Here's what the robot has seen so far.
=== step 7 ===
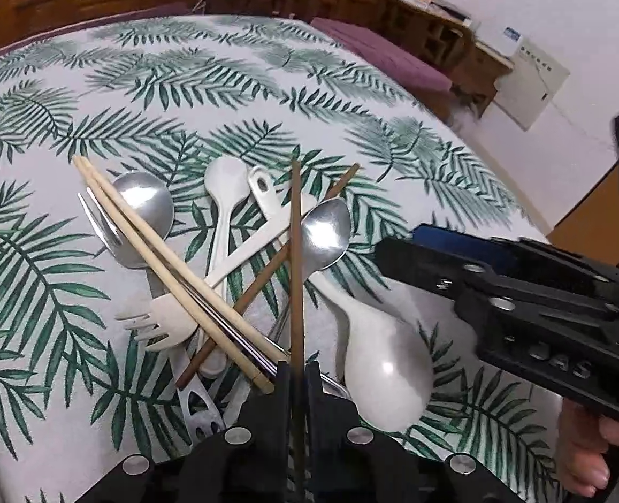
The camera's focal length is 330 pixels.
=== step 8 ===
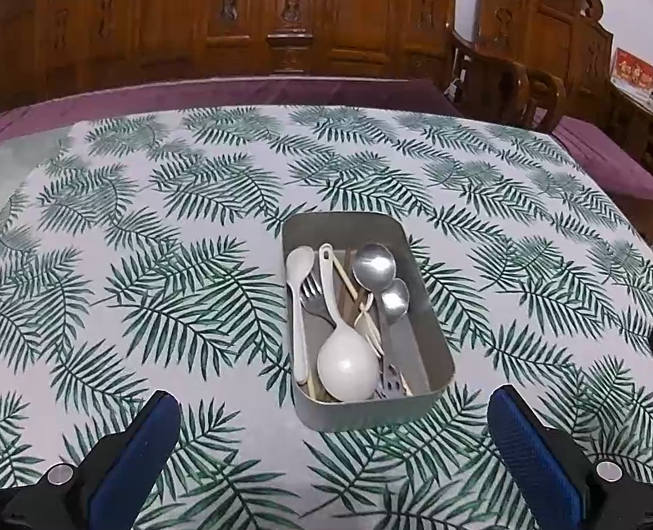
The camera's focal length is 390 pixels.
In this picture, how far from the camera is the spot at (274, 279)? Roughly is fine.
0.40 meters
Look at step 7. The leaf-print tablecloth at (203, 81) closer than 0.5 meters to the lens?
Yes
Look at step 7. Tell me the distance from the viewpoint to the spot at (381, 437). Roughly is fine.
0.07 meters
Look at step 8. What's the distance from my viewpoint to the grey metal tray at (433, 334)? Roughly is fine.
0.32 meters
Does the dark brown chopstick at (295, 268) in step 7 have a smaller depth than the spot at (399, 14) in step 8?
Yes
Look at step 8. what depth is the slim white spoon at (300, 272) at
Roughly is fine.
0.37 meters
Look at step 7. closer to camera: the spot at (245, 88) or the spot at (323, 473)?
The spot at (323, 473)
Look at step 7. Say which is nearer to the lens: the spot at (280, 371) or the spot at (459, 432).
The spot at (280, 371)
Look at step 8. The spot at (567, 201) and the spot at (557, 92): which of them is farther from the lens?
The spot at (557, 92)
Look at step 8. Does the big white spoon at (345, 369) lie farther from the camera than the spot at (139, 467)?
Yes
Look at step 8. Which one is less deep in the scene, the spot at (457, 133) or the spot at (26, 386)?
The spot at (26, 386)
